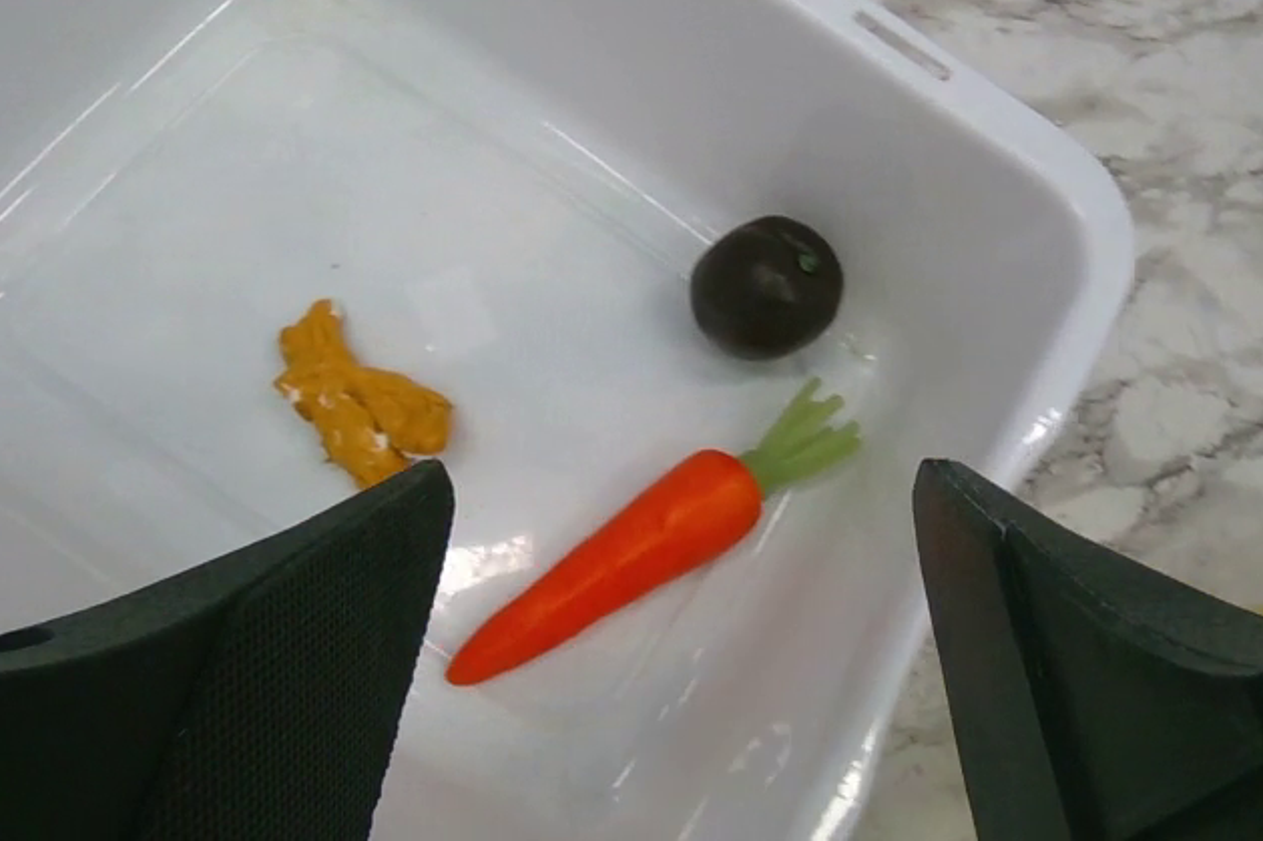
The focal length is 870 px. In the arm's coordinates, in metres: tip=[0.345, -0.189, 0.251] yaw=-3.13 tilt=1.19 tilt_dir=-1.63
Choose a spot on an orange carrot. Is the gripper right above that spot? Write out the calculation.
Orange carrot: at (695, 510)
Spot straight below the gripper: (614, 575)
Error right in the picture ≈ 0.031 m
Error up in the picture ≈ 0.025 m
Picture right, in the arm's axes = (cos(yaw), sin(yaw)) = (cos(-3.13), sin(-3.13)) = (-1.000, -0.012)
Picture up, in the arm's axes = (-sin(yaw), cos(yaw)) = (0.012, -1.000)
Move = error right * picture right + error up * picture up = 0.031 * (-1.000, -0.012) + 0.025 * (0.012, -1.000) = (-0.031, -0.025) m
Target = tip + move = (0.345, -0.189) + (-0.031, -0.025) = (0.314, -0.214) m
Length of the move = sqrt((-0.031)^2 + (-0.025)^2) = 0.040 m
Lined up (within 0.02 m)? 0.040 >= 0.02, so no
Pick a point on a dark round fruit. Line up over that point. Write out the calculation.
Dark round fruit: at (768, 277)
Spot straight below the gripper: (614, 575)
Error right in the picture ≈ 0.057 m
Error up in the picture ≈ 0.117 m
Picture right, in the arm's axes = (cos(yaw), sin(yaw)) = (cos(-3.13), sin(-3.13)) = (-1.000, -0.012)
Picture up, in the arm's axes = (-sin(yaw), cos(yaw)) = (0.012, -1.000)
Move = error right * picture right + error up * picture up = 0.057 * (-1.000, -0.012) + 0.117 * (0.012, -1.000) = (-0.056, -0.118) m
Target = tip + move = (0.345, -0.189) + (-0.056, -0.118) = (0.289, -0.307) m
Length of the move = sqrt((-0.056)^2 + (-0.118)^2) = 0.131 m
Already lined up (within 0.02 m)? 0.131 >= 0.02, so no
